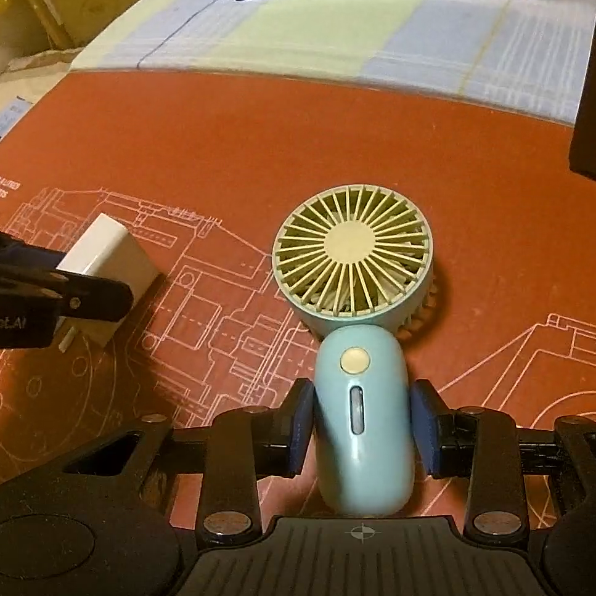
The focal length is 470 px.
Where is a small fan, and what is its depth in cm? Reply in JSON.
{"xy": [354, 252], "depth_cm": 15.5}
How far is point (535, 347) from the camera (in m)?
0.180
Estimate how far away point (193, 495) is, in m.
0.147
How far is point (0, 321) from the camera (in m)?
0.104
